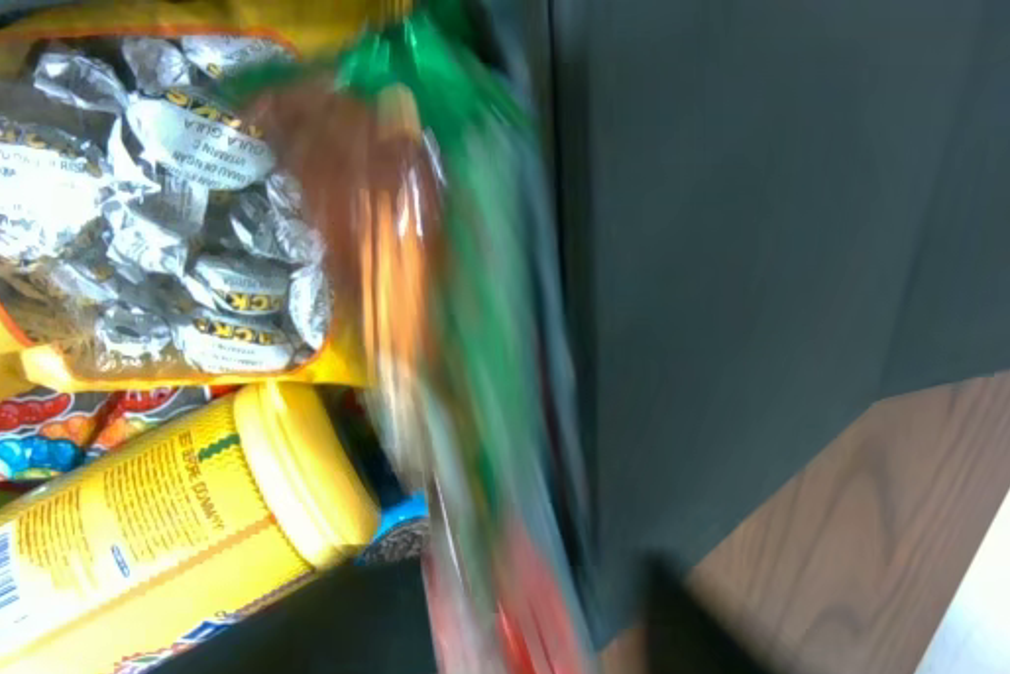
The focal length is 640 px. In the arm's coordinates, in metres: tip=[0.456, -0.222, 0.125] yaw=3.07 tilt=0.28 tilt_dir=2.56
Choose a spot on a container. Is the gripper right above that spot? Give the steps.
Container: at (130, 559)
Going straight down, the gripper lands at: (411, 298)
Error right in the picture ≈ -0.072 m
Error up in the picture ≈ -0.039 m
Picture right, in the arm's axes = (cos(yaw), sin(yaw)) = (cos(3.07), sin(3.07)) = (-0.997, 0.072)
Picture up, in the arm's axes = (-sin(yaw), cos(yaw)) = (-0.072, -0.997)
Move = error right × picture right + error up × picture up = -0.072 × (-0.997, 0.072) + (-0.039) × (-0.072, -0.997) = (0.075, 0.034) m
New position = tip + move = (0.456, -0.222) + (0.075, 0.034) = (0.531, -0.188) m
Distance to move = √(0.075² + 0.034²) = 0.082 m
Lined up (within 0.02 m)? 0.082 ≥ 0.02, so no
